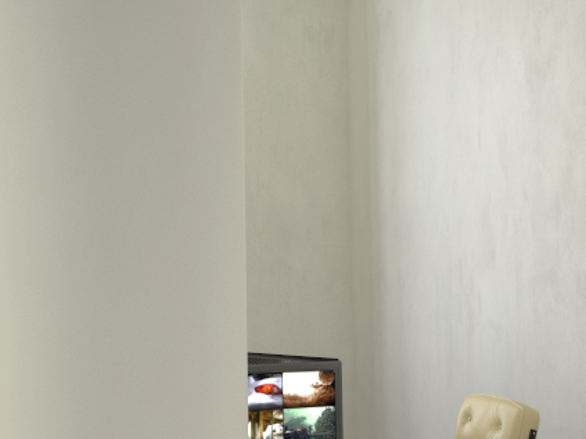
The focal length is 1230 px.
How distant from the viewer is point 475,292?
796 cm

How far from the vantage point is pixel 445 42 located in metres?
8.27

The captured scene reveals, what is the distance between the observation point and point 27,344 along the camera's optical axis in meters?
1.97

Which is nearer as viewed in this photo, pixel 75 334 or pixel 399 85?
pixel 75 334

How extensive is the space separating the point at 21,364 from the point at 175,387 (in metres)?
0.25

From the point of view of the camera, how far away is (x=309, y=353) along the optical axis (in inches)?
369

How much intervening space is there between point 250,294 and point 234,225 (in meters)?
7.07

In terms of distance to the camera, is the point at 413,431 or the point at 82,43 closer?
the point at 82,43

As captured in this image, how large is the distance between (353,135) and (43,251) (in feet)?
24.9

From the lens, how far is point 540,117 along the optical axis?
7.33 m

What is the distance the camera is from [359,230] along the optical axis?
30.9 feet

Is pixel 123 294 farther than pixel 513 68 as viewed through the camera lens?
No

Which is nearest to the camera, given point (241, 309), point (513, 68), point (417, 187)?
point (241, 309)

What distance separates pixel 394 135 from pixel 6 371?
7.07m

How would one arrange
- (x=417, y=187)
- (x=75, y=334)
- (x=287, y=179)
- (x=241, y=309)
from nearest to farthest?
1. (x=75, y=334)
2. (x=241, y=309)
3. (x=417, y=187)
4. (x=287, y=179)

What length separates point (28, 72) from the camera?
78.2 inches

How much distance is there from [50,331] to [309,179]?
24.6 feet

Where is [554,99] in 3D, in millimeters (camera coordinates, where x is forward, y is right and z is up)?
(7210, 1453, 684)

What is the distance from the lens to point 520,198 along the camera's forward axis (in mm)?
7522

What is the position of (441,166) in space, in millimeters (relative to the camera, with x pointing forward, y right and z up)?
(8336, 956, 350)

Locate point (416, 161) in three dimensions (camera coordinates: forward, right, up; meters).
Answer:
(8.63, 0.82, 0.40)

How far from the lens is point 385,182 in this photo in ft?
29.6

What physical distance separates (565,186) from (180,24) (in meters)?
5.36
